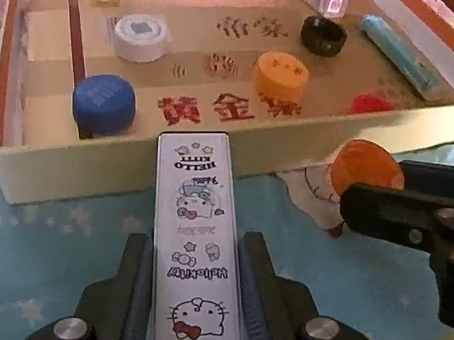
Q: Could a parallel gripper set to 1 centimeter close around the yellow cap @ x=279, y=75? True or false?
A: False.
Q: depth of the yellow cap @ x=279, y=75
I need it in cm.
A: 22.8 centimeters.
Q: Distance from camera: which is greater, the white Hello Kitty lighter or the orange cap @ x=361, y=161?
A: The orange cap.
